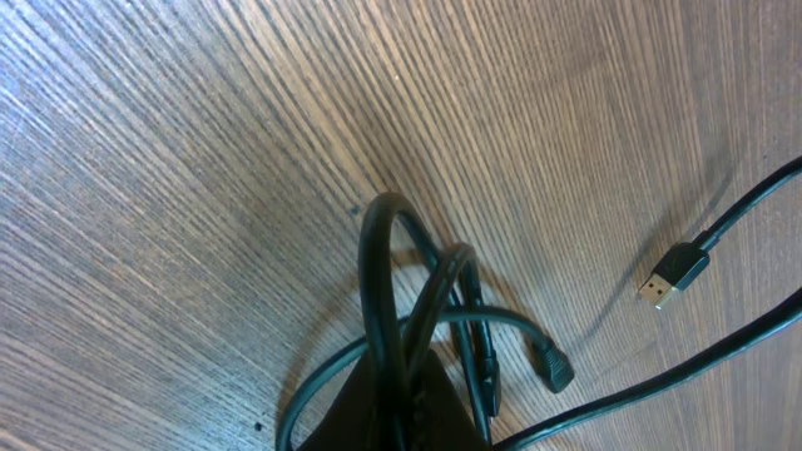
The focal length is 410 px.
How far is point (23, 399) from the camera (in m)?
0.119
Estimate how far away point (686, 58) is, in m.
0.151
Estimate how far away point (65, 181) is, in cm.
10.0
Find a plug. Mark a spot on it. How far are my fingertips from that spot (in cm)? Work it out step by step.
Where the fingertips would meet: at (398, 370), depth ≈ 9.5 cm
Plug: at (683, 262), depth ≈ 19.1 cm
Ahead = object depth − fingertip depth = 19.1 − 9.5 = 9.6 cm
Right of the fingertips ≈ 13.5 cm
Down from the fingertips ≈ -1.7 cm
Straight-line distance = √(ahead² + right² + down²) = √(9.6² + 13.5² + (-1.7)²) = 16.7 cm
